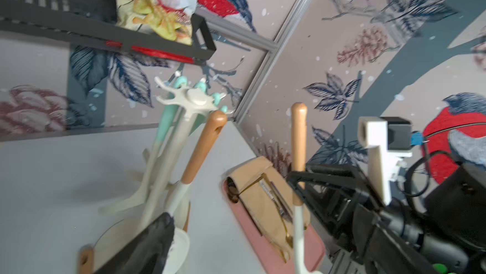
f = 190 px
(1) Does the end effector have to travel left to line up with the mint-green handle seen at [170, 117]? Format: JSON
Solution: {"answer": true}
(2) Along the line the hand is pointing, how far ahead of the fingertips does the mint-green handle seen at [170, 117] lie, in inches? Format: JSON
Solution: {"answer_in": 6.9}
